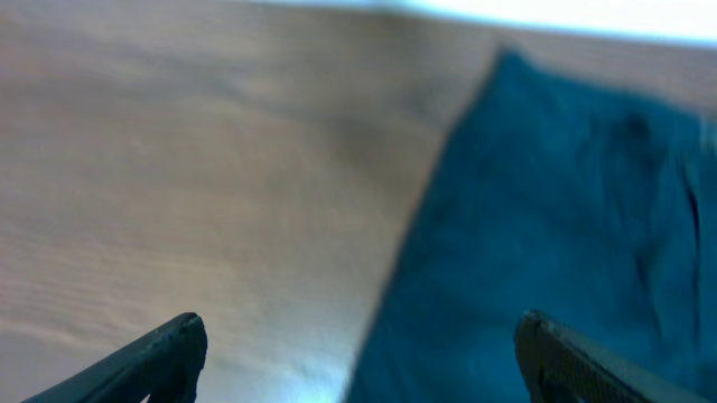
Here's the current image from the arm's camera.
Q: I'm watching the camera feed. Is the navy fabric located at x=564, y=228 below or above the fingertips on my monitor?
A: The navy fabric located at x=564, y=228 appears above the fingertips in the image.
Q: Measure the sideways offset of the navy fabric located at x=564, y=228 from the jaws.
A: Approximately 18.1 centimetres right.
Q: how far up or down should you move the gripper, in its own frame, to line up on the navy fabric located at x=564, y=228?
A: Move the gripper 9.1 centimetres down.
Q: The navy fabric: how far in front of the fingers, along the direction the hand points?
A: Approximately 20.9 centimetres.
